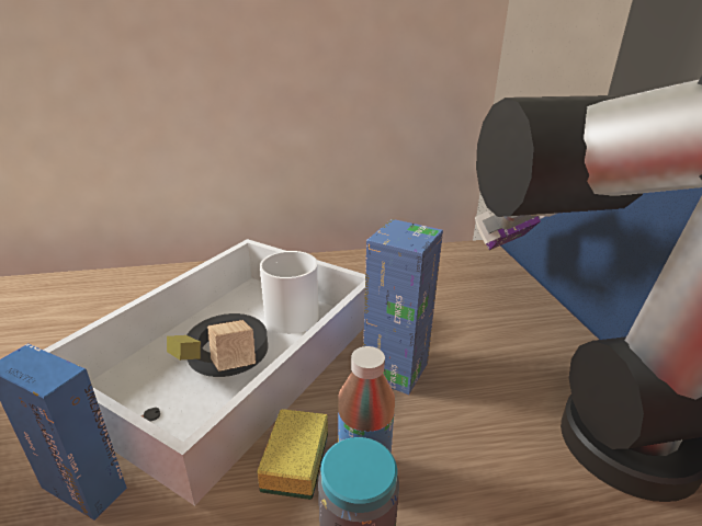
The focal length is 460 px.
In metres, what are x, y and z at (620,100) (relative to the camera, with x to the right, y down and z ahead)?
(0.224, -0.135, 0.385)

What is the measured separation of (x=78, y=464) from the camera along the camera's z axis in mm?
417

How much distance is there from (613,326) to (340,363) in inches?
16.03

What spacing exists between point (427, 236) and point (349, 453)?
0.260 meters

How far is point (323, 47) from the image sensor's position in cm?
87.6

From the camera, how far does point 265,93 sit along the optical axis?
0.896 metres

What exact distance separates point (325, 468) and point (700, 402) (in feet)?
1.172

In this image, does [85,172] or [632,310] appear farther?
[85,172]

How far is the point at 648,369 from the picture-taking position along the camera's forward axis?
44.1cm

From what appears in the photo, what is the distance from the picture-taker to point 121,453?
511 mm

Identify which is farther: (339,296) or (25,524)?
(339,296)

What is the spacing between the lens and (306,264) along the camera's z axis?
0.735 m

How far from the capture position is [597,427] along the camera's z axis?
0.492 m

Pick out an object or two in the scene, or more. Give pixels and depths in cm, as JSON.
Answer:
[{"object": "mug", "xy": [290, 294], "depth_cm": 67.3}, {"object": "jar", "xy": [358, 484], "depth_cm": 35.7}, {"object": "box", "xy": [402, 298], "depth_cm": 54.0}]

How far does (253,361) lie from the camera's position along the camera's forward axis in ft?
1.932

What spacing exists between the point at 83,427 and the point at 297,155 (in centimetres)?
67.6

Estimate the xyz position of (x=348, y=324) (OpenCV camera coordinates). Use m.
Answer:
(-0.004, 0.090, 0.673)

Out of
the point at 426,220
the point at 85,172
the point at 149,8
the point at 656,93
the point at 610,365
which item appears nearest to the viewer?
the point at 656,93
